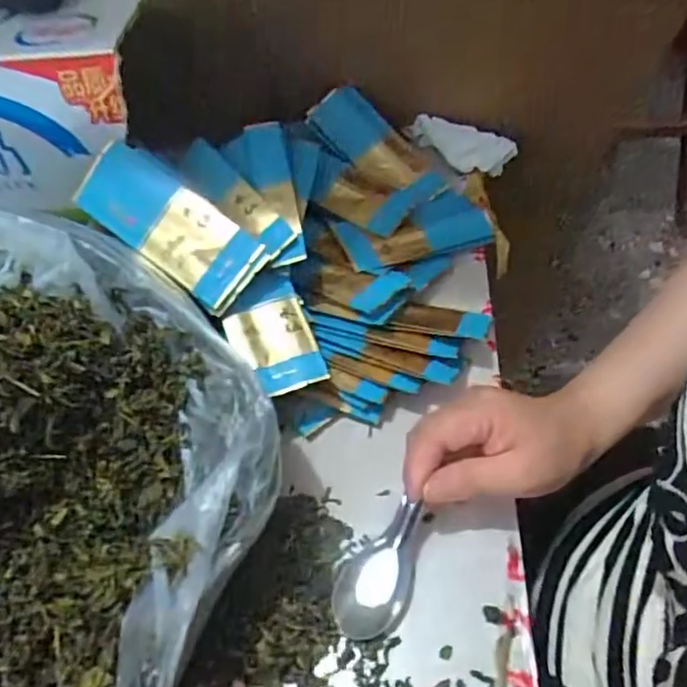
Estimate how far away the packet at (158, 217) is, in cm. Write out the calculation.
Endpoints: (92, 164), (245, 286)
True span ≈ 13.3 cm
Span in the image = √((245 - 92)² + (286 - 164)²) = 196 px
Focal length ≈ 620 px
Distance = focal length × true span / span in the image = 620 × 13.3 / 196 = 42.1 cm
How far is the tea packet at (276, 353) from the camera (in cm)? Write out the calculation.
Endpoints: (257, 305), (293, 391)
True span ≈ 6.3 cm
Span in the image = √((293 - 257)² + (391 - 305)²) = 93 px
Distance = focal length × true span / span in the image = 620 × 6.3 / 93 = 42.0 cm
